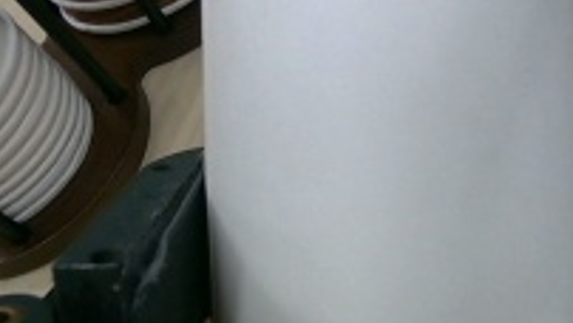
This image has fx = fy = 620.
[INFO] the point at (500, 315) to the cup @ (390, 60) dist: 3.2 cm
[INFO] the point at (506, 247) to the point at (41, 245) dist: 19.9 cm
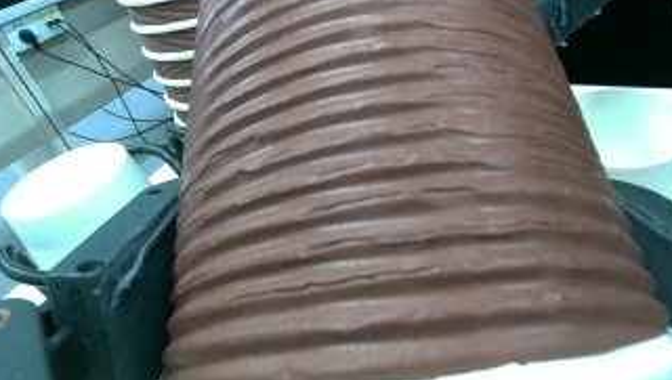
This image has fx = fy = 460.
[INFO] the point at (269, 5) to the brown ribbed cup @ (404, 156) dist: 3.3 cm
[INFO] the white cups @ (72, 198) to the small white cup @ (645, 129) dist: 28.7 cm
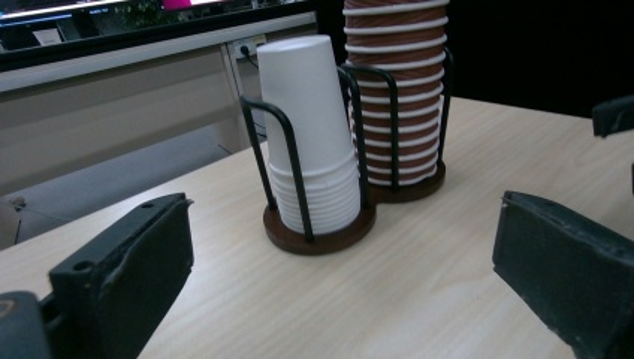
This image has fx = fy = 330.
[INFO] the point at (383, 196) to the point at (377, 172) dist: 2.4 cm
[INFO] the point at (216, 72) to the point at (177, 267) dist: 158.3 cm
